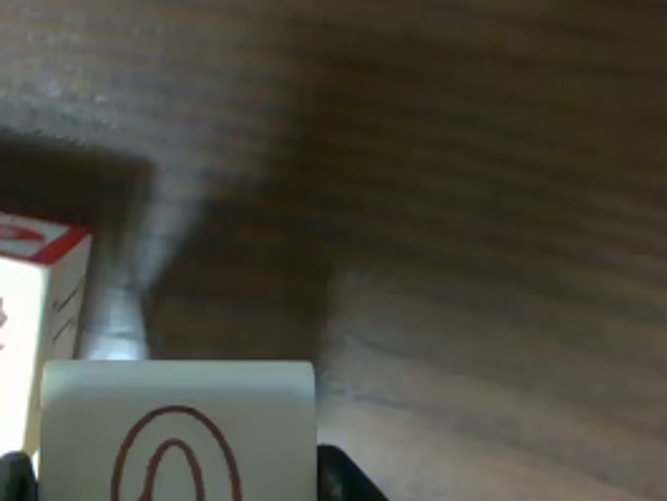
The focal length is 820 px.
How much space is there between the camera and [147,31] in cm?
12.2

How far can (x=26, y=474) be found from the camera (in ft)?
0.270

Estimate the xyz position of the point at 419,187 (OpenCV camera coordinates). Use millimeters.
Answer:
(12, -10, 130)

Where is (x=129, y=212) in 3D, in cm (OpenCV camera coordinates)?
(-3.2, -0.6, 12.7)

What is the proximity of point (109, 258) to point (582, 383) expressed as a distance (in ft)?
0.250

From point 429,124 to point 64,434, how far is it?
7.2 centimetres

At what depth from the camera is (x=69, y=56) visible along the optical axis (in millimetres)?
122

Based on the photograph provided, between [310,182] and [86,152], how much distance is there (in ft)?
0.117

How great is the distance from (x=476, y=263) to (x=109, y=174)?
0.059 meters

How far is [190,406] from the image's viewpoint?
0.089 metres

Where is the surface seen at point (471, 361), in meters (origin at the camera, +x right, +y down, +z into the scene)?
(0.021, 0.017, 0.135)

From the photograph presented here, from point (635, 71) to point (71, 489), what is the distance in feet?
0.324

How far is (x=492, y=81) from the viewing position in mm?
128

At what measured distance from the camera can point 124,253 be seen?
128 mm

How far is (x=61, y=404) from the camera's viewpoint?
8.6 cm

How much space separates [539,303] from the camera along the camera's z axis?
0.442 ft

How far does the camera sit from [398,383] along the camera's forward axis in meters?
0.135
